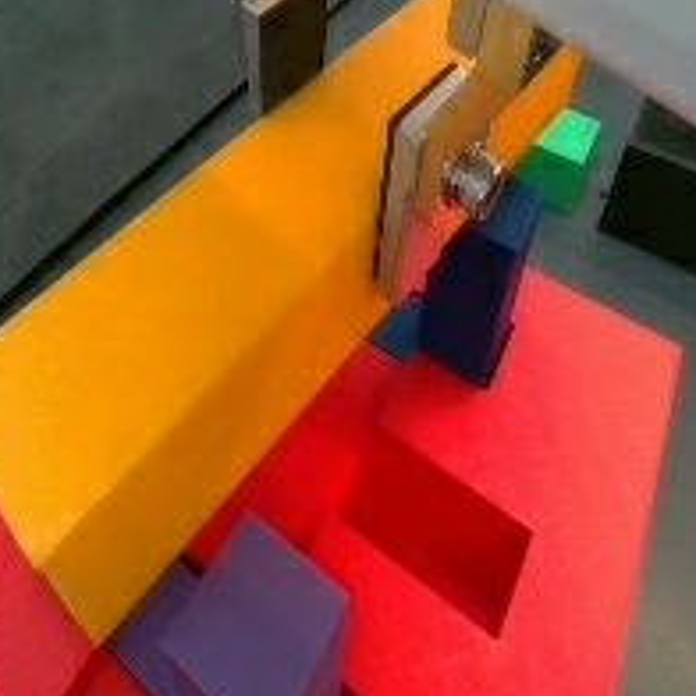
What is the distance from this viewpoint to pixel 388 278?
127mm

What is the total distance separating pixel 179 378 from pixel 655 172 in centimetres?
32.3

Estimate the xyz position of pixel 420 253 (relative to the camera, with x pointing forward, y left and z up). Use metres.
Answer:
(0.132, -0.017, 0.017)

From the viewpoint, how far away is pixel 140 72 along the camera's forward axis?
37.4cm

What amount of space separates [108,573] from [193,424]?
0.025 meters

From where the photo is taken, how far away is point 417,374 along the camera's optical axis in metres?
0.231

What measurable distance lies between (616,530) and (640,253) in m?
0.204

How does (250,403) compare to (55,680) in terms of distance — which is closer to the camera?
(250,403)

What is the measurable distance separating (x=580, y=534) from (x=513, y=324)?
0.075 meters

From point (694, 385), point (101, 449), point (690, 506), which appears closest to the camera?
point (101, 449)

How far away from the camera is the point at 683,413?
29.5 centimetres

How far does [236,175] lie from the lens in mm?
126

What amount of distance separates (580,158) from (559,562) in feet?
0.755

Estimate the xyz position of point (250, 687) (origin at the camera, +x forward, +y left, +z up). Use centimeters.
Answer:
(11.5, 2.0, -5.2)

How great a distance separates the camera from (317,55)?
0.460 feet

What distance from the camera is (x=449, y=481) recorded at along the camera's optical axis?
21.0 centimetres

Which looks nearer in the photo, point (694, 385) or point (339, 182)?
point (339, 182)

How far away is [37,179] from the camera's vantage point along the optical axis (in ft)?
1.058

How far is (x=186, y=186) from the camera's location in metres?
0.123

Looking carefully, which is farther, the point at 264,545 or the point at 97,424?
the point at 264,545

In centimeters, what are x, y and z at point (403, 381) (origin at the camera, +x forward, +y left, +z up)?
(22.8, -2.2, -1.0)

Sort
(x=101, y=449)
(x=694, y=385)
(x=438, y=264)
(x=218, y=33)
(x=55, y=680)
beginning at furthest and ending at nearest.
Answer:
(x=218, y=33) → (x=694, y=385) → (x=438, y=264) → (x=55, y=680) → (x=101, y=449)

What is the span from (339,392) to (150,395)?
0.143 m
